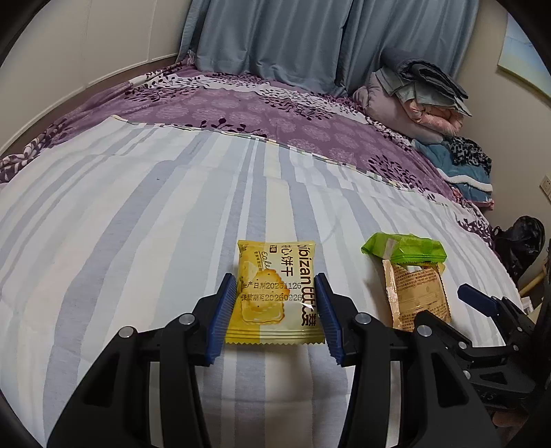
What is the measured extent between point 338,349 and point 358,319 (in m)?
0.015

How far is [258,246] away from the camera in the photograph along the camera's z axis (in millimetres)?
138

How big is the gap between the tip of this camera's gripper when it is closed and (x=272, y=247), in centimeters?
2.1

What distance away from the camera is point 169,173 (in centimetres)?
25.0

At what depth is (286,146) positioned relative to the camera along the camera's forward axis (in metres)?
0.483

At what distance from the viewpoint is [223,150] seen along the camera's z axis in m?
0.396

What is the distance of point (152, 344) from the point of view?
0.206 ft

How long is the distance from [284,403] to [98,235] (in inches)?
8.08

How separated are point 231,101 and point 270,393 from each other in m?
0.779

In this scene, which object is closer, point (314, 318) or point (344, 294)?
point (314, 318)

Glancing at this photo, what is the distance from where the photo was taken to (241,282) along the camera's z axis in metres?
0.118

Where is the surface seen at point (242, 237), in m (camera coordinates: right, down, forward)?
(-0.028, 0.011, 0.197)

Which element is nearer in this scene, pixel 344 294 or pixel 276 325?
pixel 276 325

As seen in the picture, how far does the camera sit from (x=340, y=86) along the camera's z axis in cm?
105.2

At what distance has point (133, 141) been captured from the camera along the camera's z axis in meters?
0.345

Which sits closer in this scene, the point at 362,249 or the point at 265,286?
the point at 265,286

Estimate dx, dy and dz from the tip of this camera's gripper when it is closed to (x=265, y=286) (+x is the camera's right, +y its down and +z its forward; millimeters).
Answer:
(-4, -1, -13)

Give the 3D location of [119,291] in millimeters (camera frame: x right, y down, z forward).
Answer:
(-115, 48, 122)

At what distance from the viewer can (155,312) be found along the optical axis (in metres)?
0.121

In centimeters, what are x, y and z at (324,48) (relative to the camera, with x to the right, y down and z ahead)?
(29.2, -101.5, 86.6)

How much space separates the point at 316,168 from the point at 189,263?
14.36 inches

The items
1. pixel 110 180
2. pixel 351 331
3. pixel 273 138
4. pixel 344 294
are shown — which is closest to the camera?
pixel 351 331

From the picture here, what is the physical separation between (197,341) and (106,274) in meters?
0.121

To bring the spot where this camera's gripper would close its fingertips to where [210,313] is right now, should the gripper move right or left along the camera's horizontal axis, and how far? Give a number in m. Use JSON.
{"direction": "left", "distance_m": 0.026}

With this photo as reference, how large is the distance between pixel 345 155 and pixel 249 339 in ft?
1.913

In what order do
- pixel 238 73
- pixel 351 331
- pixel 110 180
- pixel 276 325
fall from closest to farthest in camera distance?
pixel 351 331
pixel 276 325
pixel 110 180
pixel 238 73

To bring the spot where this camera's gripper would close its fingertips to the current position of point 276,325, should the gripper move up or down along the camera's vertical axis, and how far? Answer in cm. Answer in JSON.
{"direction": "down", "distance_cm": 1.8}
